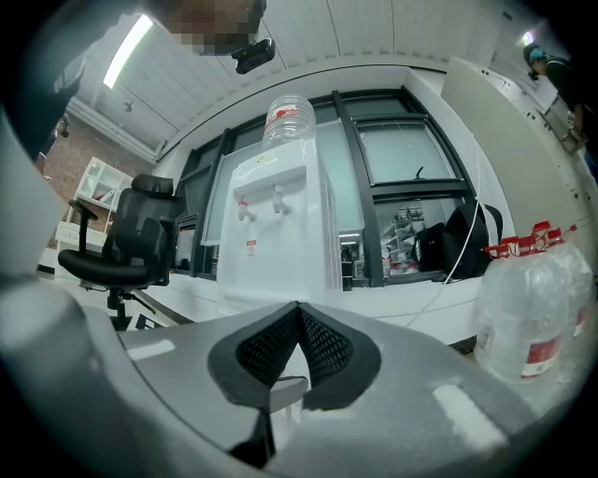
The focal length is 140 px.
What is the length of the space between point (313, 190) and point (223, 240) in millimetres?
274

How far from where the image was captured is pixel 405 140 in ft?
3.169

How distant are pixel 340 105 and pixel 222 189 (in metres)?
1.621

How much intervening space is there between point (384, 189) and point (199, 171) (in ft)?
7.310

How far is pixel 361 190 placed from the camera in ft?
3.055

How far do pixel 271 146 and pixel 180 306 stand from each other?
4.205ft

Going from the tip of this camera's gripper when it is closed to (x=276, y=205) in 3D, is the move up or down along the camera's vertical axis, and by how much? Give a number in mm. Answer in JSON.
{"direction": "up", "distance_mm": 114}

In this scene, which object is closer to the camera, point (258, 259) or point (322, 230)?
point (322, 230)

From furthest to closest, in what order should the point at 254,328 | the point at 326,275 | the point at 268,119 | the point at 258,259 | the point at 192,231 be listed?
the point at 192,231
the point at 268,119
the point at 258,259
the point at 326,275
the point at 254,328

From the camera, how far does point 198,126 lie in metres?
1.612

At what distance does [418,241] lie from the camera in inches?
33.40

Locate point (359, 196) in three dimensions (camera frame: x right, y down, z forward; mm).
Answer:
(423, -266, 937)

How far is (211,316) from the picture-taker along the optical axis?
0.732 meters

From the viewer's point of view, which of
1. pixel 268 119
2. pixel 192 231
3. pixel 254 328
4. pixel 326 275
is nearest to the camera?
pixel 254 328

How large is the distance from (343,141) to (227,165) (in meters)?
1.393

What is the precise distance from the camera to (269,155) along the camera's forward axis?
0.363 m

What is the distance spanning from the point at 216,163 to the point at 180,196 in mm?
838

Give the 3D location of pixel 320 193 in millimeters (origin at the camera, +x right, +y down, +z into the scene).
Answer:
(42, -83, 282)

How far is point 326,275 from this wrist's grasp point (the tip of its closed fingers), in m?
0.155

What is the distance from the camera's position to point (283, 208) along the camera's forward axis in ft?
1.011

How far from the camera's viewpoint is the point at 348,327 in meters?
0.065

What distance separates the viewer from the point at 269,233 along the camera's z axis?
0.342 m

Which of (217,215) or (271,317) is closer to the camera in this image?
(271,317)

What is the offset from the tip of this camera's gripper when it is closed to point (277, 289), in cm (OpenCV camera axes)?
(-4.2, 7.0, 19.0)

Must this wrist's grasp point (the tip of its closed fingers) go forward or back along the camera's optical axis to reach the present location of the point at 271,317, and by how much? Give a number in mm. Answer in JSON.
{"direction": "back", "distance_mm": 29}

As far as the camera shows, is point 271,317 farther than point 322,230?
No

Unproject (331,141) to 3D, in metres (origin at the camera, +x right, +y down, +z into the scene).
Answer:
(0.304, -0.884, 1.190)
